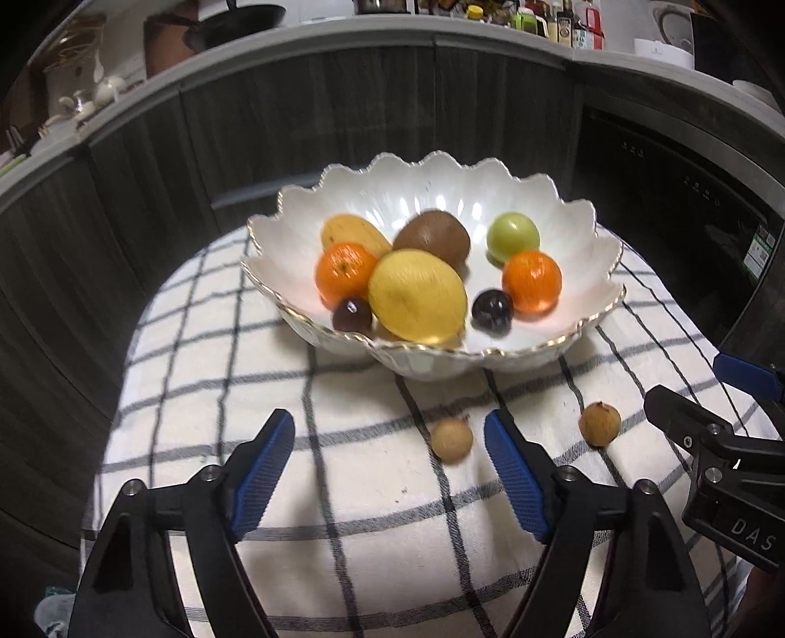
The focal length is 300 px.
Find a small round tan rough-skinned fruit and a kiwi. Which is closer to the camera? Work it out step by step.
Small round tan rough-skinned fruit: at (601, 419), depth ≈ 13.7 cm
Kiwi: at (434, 231), depth ≈ 20.7 cm
Comparison: 13.7 < 20.7
Answer: small round tan rough-skinned fruit
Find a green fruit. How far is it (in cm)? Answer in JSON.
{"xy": [513, 233], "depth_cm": 22.3}
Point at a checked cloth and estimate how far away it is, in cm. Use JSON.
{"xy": [374, 539], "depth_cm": 12.2}
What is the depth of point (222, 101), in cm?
45.7
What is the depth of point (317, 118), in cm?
54.5
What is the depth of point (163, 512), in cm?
5.0
